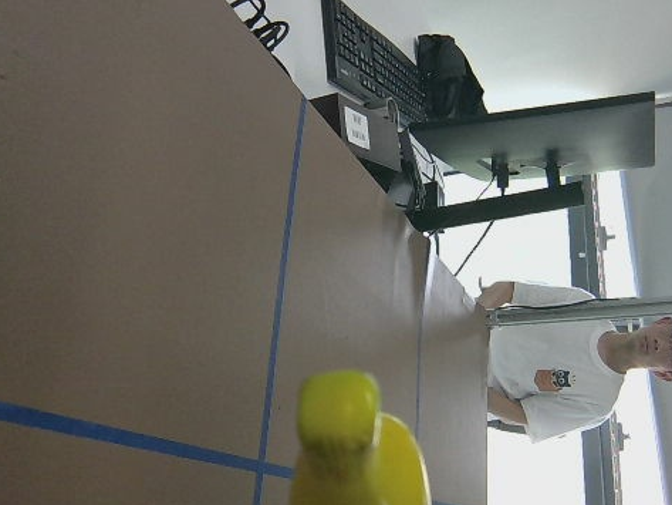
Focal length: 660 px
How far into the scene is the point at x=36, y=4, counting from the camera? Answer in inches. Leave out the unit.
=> 16.4
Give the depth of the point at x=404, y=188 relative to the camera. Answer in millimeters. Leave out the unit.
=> 1169
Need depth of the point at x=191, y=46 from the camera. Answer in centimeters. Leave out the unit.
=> 55.7
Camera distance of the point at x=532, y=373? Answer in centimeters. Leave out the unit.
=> 211.5
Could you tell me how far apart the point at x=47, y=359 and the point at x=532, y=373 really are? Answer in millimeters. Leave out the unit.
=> 1931
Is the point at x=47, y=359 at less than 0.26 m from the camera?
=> no
